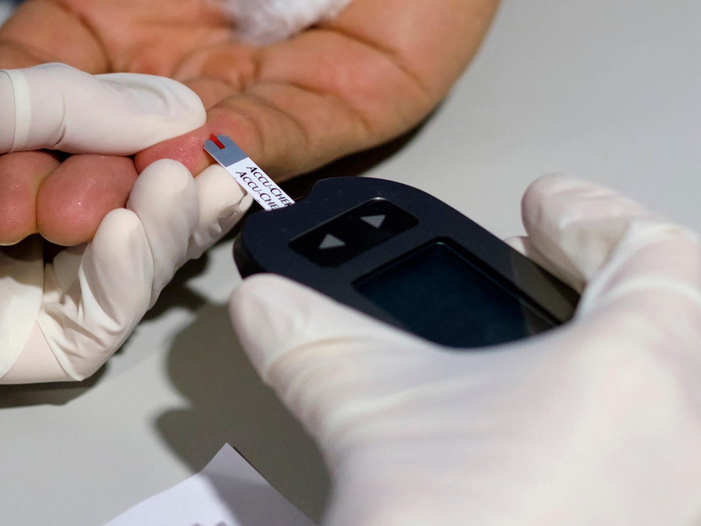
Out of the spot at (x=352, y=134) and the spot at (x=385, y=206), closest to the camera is the spot at (x=385, y=206).
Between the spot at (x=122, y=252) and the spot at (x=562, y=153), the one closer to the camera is the spot at (x=122, y=252).
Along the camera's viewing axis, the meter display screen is 28.7 cm out.
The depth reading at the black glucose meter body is 29.3 cm.
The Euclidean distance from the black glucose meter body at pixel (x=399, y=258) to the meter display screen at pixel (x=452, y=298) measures 1.3 cm.
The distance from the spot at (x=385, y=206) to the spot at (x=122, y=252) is 5.3 cm.
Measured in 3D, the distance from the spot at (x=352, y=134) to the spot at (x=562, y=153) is 5.0 cm.
